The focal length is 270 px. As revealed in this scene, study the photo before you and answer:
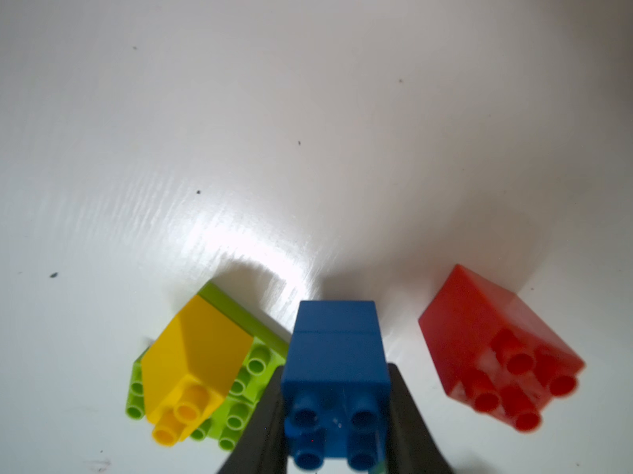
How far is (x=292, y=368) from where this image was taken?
7.9 cm

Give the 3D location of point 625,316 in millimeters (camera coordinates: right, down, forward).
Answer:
(140, 34, 114)

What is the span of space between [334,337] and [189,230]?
0.072 metres

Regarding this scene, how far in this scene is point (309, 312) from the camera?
104mm

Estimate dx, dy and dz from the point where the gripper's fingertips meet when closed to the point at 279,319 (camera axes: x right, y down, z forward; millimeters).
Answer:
(-26, -14, 32)

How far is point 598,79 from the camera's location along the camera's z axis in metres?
0.085

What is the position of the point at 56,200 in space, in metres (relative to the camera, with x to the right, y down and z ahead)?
(-0.104, -0.014, 0.112)

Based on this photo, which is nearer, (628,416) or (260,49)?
(260,49)

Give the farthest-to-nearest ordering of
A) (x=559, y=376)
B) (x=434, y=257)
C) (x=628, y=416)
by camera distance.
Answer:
(x=628, y=416) → (x=434, y=257) → (x=559, y=376)

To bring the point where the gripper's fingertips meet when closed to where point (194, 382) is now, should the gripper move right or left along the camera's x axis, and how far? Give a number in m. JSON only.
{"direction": "left", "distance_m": 0.051}

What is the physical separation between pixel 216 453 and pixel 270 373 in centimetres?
7.4

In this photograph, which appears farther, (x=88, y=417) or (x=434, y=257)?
(x=88, y=417)

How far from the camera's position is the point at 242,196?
0.107m

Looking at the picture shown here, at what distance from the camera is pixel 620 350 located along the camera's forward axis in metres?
0.120

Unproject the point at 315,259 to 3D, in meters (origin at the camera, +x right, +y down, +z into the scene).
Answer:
(0.000, 0.009, 0.115)

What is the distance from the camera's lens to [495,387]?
82mm

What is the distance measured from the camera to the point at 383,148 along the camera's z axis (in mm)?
98

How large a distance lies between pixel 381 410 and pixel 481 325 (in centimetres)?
4.3

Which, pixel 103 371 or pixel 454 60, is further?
pixel 103 371

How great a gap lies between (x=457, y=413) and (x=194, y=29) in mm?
196

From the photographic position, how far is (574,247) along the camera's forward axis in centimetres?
10.6

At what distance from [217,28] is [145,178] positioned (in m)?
0.058

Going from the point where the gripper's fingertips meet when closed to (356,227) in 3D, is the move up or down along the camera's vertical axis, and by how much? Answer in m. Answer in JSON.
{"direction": "up", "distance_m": 0.054}

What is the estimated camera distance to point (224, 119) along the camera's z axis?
0.097 metres

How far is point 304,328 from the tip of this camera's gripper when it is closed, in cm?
2.4

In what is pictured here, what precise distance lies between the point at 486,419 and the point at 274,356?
0.117 metres

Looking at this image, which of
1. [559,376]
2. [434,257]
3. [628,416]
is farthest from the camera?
[628,416]
